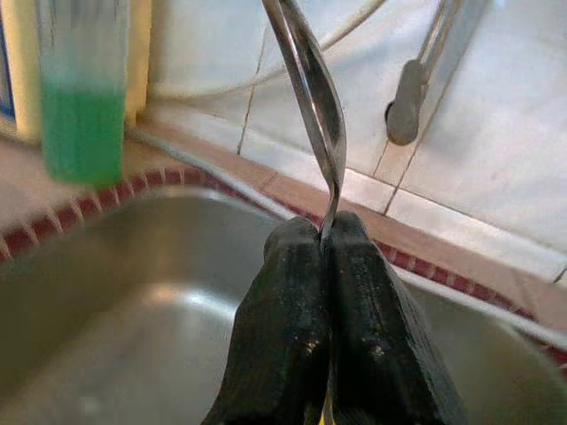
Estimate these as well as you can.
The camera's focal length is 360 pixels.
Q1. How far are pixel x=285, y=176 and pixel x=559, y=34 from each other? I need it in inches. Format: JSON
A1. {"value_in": 11.3}

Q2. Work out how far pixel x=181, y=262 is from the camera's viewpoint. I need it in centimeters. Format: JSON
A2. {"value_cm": 38.5}

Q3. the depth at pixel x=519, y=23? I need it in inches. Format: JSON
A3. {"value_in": 12.2}

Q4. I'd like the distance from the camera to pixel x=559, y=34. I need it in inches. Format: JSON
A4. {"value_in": 12.0}

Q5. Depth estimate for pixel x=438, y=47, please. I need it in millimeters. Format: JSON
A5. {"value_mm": 307}

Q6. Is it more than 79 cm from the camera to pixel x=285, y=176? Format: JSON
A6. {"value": false}

